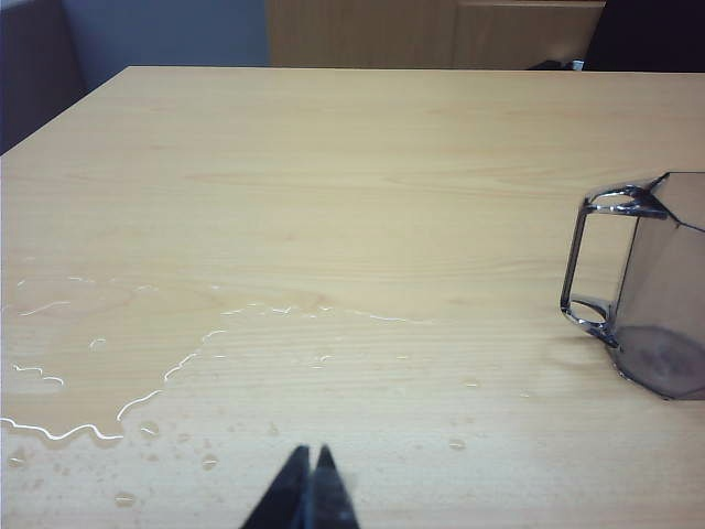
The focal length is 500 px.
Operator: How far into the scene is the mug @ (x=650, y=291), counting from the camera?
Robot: Looks like 25.0 cm.
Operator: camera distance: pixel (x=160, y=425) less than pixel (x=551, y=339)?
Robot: Yep.
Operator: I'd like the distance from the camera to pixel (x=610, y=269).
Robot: I'd estimate 37.4 cm.
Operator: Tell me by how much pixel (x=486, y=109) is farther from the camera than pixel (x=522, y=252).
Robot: 28.2 cm, approximately.
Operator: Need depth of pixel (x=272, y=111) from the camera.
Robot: About 65.6 cm.
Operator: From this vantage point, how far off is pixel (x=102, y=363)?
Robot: It's roughly 29.0 cm from the lens.
